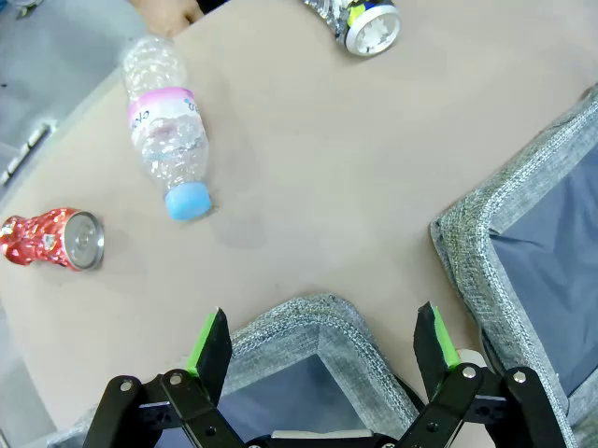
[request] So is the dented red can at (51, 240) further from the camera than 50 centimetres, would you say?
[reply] No.
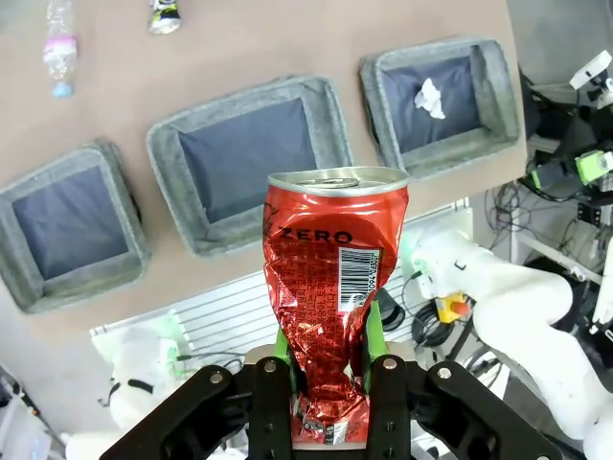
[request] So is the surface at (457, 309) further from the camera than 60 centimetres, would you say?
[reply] Yes.
